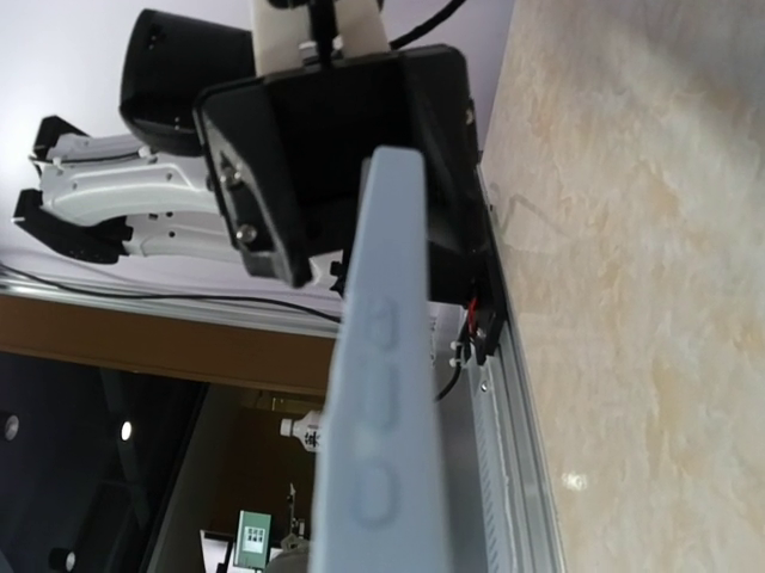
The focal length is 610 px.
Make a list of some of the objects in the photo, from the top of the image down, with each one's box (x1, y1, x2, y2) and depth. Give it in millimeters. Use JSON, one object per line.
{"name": "white bottle", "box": [281, 411, 322, 452], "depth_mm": 1059}
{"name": "green box", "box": [234, 511, 271, 569], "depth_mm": 3474}

